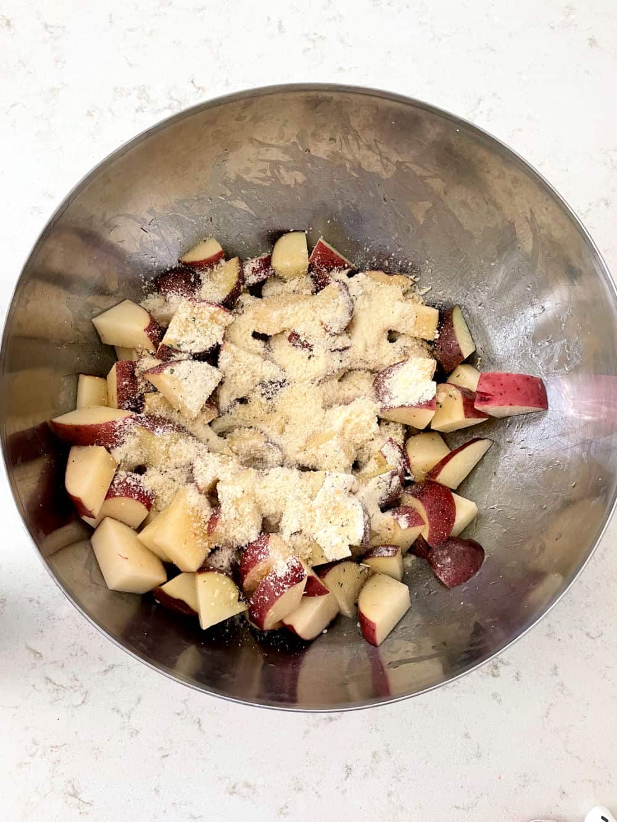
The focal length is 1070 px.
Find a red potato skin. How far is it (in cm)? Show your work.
Position in the image: (93, 432)
Opposite edges: (55, 434), (133, 423)
Size in the image = sqrt((133 - 55)^2 + (434 - 423)^2) = 79 px
True size: about 3.7 cm
Depth = focal length * true size / size in the image = 1070 * 3.7 / 79 = 50.1 cm
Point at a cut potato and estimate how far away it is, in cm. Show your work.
Position in the image: (181, 531)
Opposite edges: (171, 562), (194, 488)
Size in the image = sqrt((194 - 171)^2 + (562 - 488)^2) = 77 px
True size: about 3.6 cm
Depth = focal length * true size / size in the image = 1070 * 3.6 / 77 = 50.0 cm
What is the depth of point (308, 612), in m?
0.503
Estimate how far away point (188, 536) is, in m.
0.493
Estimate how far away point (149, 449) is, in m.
0.512
